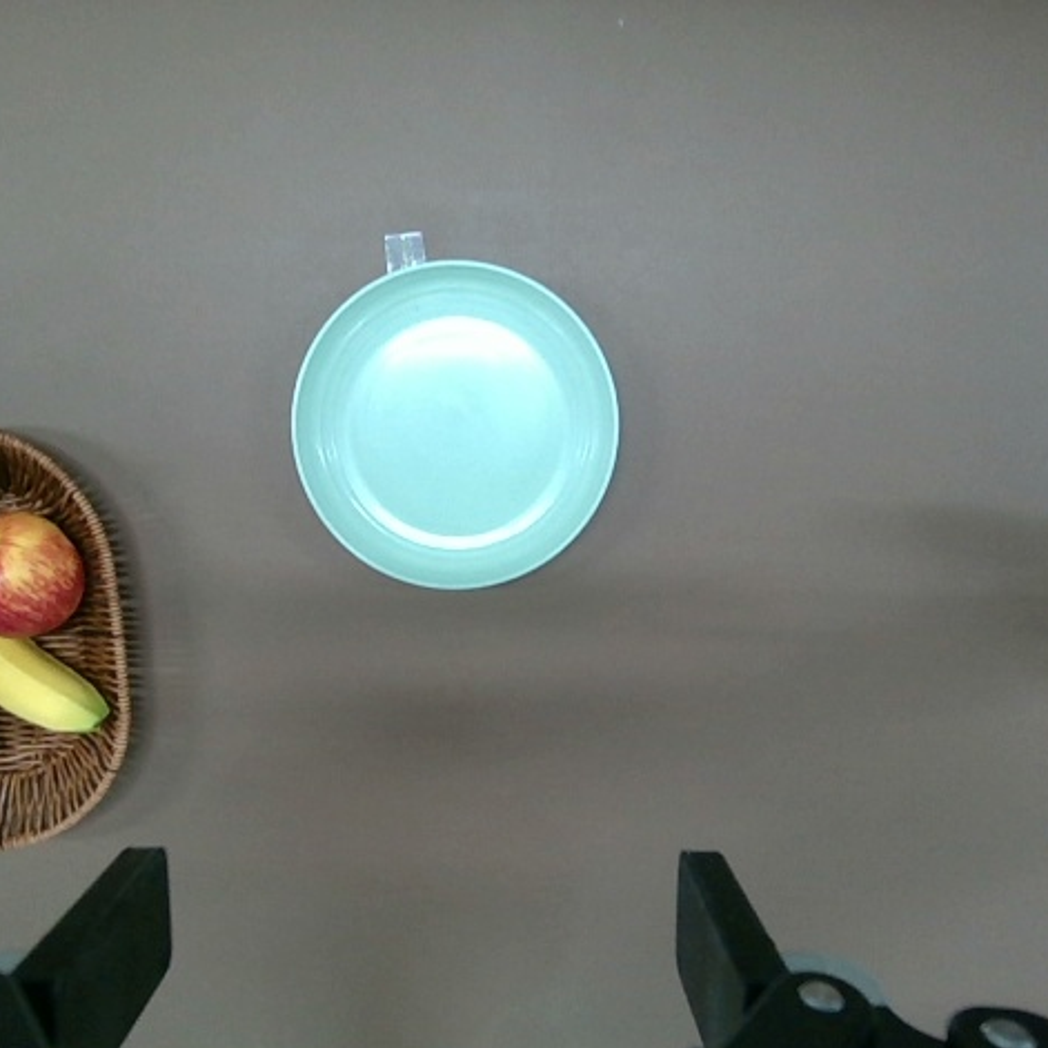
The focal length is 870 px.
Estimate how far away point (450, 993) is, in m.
0.606
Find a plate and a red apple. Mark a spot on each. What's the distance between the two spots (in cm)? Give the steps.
Plate: at (457, 399), depth ~ 53.8 cm
Red apple: at (12, 568), depth ~ 49.4 cm
Gap in the image plane ~ 27.6 cm
Depth gap = 53.8 - 49.4 = 4.4 cm
Total distance = sqrt(gap in the image plane**2 + depth gap**2) = sqrt(27.6**2 + 4.4**2) = 27.9 cm
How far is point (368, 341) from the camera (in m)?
0.528
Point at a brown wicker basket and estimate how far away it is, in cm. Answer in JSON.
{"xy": [41, 779], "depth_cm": 57.2}
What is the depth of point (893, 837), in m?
0.583
